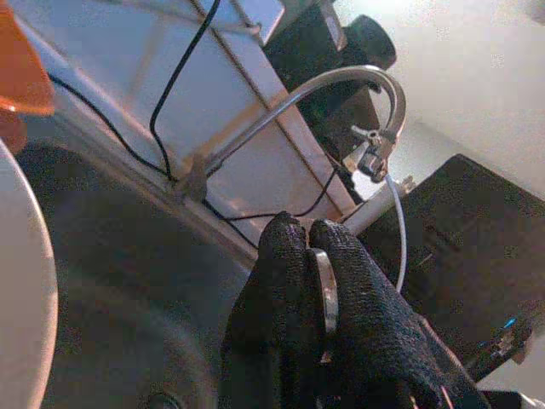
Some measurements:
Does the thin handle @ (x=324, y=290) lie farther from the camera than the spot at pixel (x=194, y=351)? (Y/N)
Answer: N
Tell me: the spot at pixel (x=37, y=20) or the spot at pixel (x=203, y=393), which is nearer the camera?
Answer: the spot at pixel (x=37, y=20)
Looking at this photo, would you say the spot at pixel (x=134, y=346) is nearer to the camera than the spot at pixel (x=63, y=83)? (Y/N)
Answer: N
